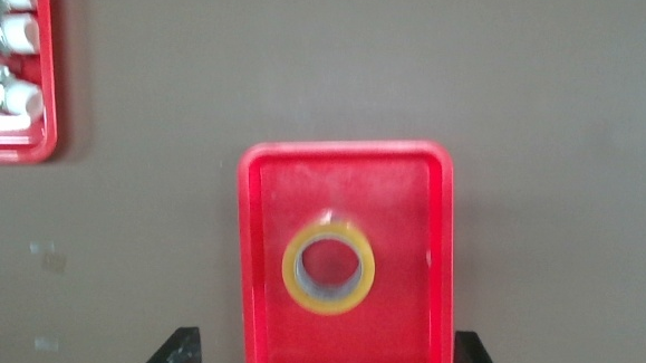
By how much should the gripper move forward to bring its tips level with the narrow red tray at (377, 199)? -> Close to 0.402 metres.
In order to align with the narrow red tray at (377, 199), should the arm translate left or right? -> From what I can see, right.
